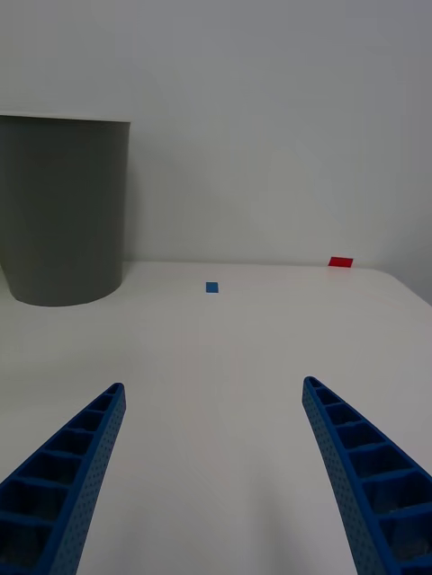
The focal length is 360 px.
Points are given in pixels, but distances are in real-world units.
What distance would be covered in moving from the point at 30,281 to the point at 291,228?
42.8cm

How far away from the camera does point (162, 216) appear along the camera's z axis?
0.61 m

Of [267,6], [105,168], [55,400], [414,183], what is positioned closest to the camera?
[55,400]

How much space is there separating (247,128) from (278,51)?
0.360 feet

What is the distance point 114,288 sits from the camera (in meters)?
0.52

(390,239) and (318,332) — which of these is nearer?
(318,332)

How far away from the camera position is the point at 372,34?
50.1 centimetres

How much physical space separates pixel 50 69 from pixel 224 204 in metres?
0.32

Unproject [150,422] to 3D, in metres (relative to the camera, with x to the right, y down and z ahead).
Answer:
(-0.052, 0.112, 0.297)

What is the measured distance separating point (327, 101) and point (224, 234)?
26.3 centimetres

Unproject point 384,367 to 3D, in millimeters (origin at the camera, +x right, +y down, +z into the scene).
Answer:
(190, 86, 388)

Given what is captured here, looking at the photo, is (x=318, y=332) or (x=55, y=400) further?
(x=318, y=332)

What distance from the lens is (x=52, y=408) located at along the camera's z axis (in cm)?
30.4

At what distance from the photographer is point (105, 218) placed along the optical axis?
448 mm

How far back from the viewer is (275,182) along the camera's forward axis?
1.947 feet

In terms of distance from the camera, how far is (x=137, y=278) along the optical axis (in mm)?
565

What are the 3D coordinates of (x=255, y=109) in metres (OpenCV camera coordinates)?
(0.066, -0.278, 0.539)

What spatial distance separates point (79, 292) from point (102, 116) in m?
0.27

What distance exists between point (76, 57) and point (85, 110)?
6.7 centimetres

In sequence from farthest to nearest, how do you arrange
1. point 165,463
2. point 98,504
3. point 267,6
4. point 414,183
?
point 414,183 > point 267,6 > point 165,463 > point 98,504

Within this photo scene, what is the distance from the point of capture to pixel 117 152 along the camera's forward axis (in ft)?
1.41

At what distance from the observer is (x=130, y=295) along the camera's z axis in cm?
51.0

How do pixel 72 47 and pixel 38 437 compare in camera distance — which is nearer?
pixel 38 437
